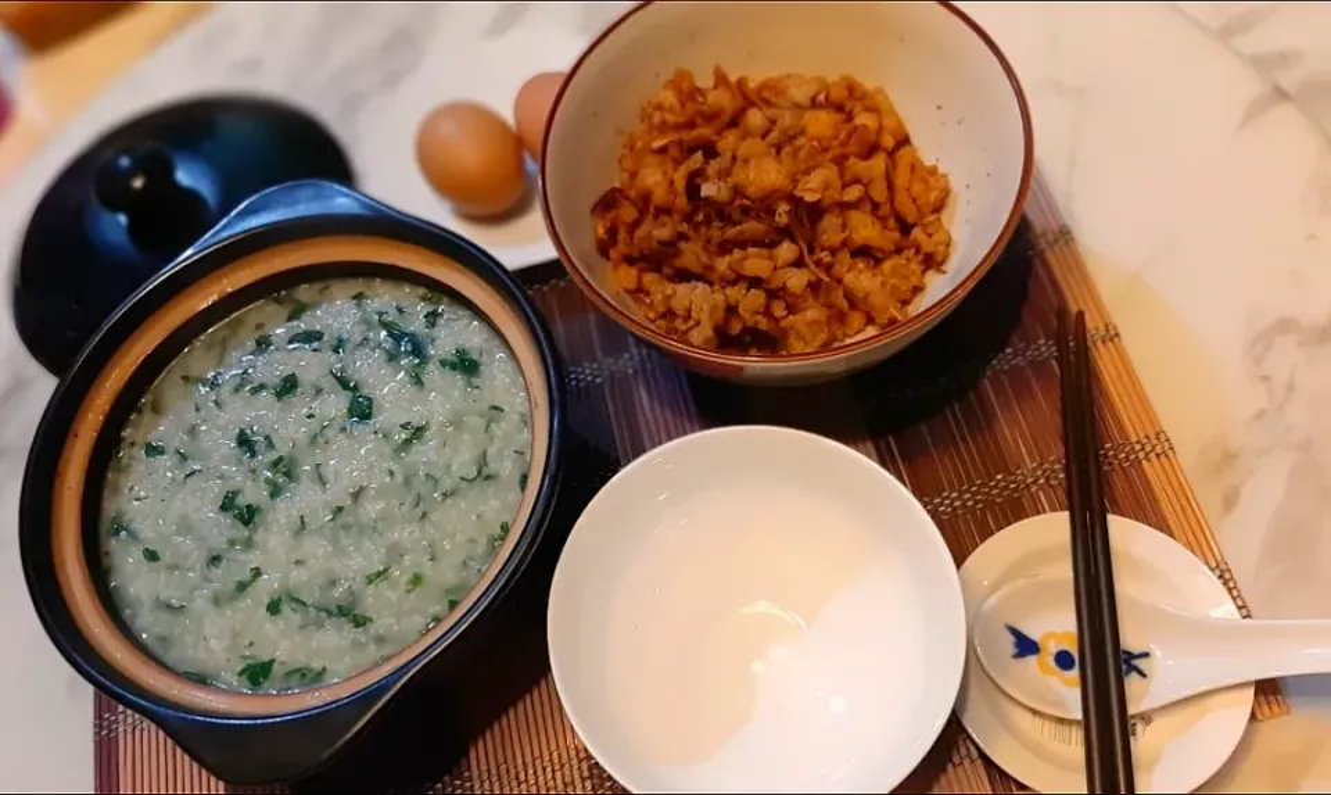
Input: distance from camera to the empty white bowl seen at (757,618)?
(A) 333 millimeters
(B) 115 millimeters
(C) 196 millimeters
(D) 567 millimeters
Output: (D)
Input: i need the depth for the ceramic donabe pot
(A) 598 millimeters
(B) 1057 millimeters
Output: (A)
Input: If I'm looking through this camera, how far away is the chopstick pair?
(A) 3199 millimeters
(B) 555 millimeters
(C) 1784 millimeters
(D) 995 millimeters
Output: (B)
